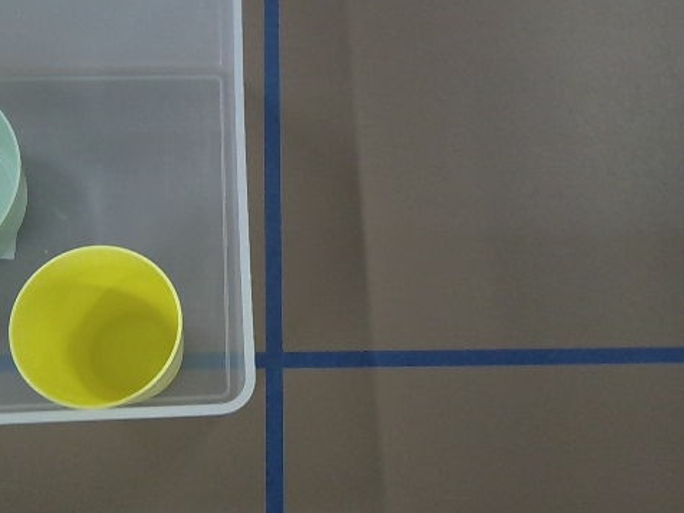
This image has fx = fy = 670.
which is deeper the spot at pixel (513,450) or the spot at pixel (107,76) spot at pixel (107,76)
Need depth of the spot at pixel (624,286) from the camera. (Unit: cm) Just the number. 40.5
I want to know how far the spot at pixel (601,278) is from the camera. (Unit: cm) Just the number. 40.7
